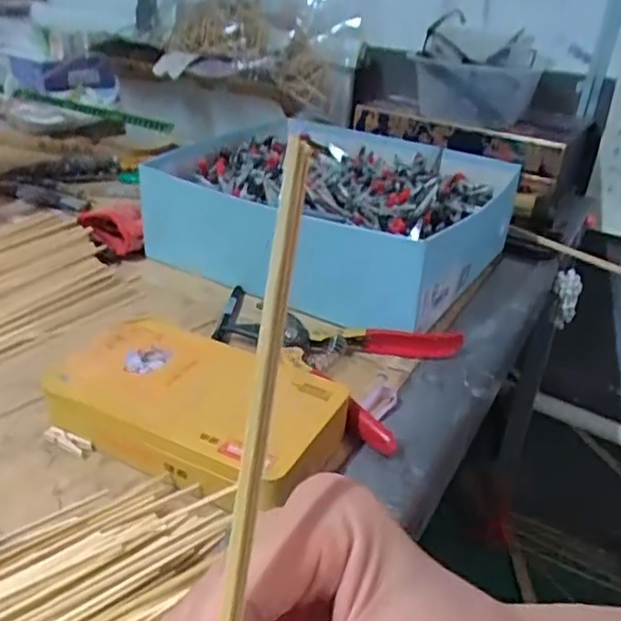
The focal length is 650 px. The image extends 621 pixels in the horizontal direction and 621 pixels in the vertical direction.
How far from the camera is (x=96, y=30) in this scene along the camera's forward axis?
1.21 meters

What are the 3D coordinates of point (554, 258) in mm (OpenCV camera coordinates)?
(275, -59, 731)

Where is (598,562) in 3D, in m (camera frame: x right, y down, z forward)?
(0.529, 0.462, 1.189)

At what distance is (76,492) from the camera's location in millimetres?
395

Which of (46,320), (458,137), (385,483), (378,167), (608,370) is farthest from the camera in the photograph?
(608,370)

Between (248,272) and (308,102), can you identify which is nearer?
(248,272)

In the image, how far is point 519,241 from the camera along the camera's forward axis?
73.6cm

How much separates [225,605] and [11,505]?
28.8cm

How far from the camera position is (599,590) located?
3.939 feet

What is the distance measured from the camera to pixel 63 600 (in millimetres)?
309

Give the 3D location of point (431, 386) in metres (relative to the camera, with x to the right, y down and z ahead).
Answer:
(0.094, 0.059, 0.504)

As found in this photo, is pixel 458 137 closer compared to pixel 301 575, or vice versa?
pixel 301 575

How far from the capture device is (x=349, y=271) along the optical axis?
0.56 meters

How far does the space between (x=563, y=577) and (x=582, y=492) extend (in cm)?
19.1

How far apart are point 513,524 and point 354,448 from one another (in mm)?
868

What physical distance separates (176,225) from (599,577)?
1.05m

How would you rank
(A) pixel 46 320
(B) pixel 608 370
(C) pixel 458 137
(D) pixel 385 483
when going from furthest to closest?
(B) pixel 608 370
(C) pixel 458 137
(A) pixel 46 320
(D) pixel 385 483

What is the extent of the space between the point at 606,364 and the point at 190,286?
748 mm

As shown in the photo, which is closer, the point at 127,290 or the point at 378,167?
the point at 127,290

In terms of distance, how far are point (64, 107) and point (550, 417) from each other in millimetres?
915

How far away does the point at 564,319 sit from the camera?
2.454ft

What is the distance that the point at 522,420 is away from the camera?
1092mm

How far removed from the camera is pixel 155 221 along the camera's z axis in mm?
640
